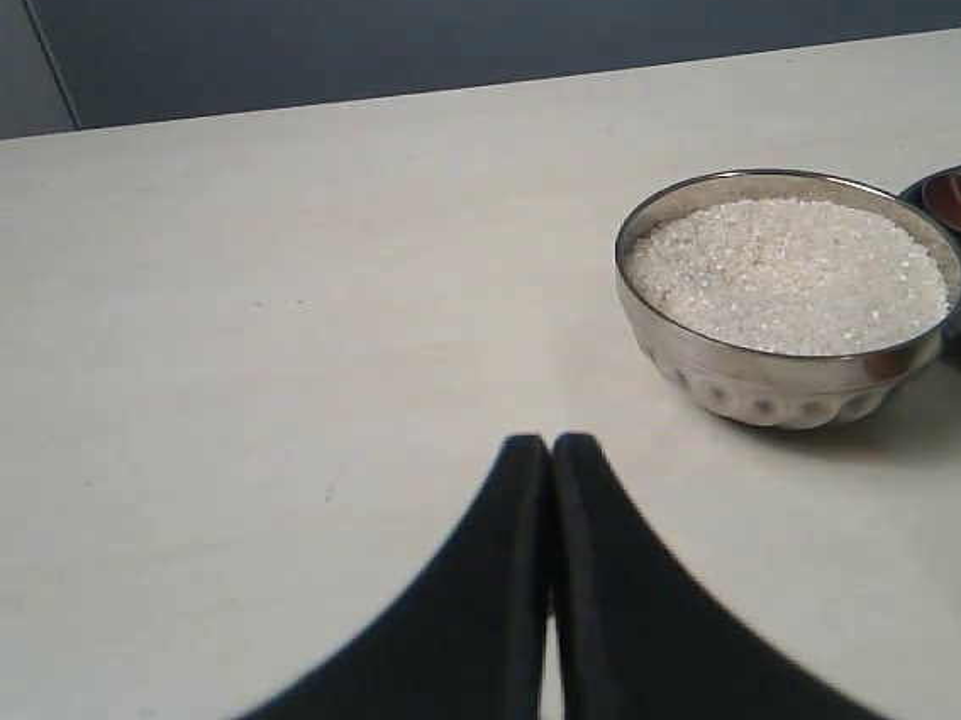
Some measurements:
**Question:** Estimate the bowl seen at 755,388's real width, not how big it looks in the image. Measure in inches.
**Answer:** 4.9

